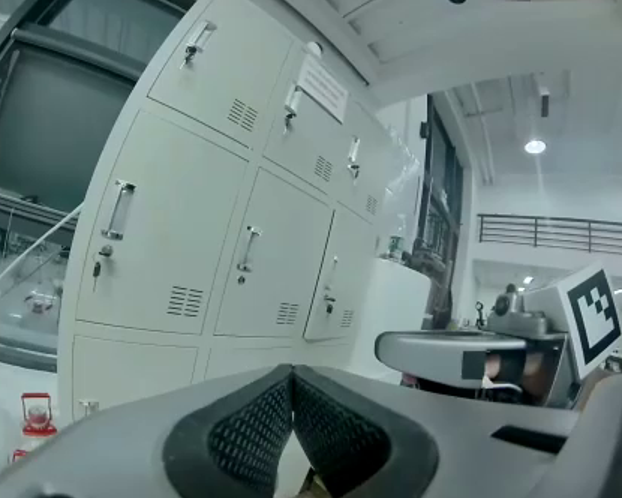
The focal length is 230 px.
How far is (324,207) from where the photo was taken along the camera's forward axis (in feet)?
2.29

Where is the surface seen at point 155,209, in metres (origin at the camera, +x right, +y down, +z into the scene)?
(-0.299, -0.079, 0.376)

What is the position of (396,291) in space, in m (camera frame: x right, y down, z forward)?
(0.385, 0.190, 0.983)

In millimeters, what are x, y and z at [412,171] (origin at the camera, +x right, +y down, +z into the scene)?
(587, -441, 1222)

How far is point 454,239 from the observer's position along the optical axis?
15.554ft

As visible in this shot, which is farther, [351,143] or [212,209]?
[351,143]

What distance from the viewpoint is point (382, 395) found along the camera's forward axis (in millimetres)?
78

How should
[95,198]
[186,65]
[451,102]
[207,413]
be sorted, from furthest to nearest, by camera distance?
[451,102], [186,65], [95,198], [207,413]

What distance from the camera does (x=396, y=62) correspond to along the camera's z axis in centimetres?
147.3

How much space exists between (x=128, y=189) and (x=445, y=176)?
208.91 inches

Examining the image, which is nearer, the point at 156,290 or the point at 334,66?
the point at 156,290

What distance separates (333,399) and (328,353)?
0.77 metres

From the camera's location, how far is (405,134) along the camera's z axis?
217.3 centimetres

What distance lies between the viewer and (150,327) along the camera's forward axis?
1.236 ft

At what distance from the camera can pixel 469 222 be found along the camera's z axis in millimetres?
5037

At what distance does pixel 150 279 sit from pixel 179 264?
0.212ft

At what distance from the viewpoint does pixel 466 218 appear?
5102 mm

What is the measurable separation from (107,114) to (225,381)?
1.40 m

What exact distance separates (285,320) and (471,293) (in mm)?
6206

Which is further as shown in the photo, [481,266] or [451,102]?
[481,266]

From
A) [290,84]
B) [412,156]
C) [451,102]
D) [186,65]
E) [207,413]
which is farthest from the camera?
[451,102]

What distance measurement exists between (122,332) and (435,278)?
8.814ft

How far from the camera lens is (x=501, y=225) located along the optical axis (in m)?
5.14
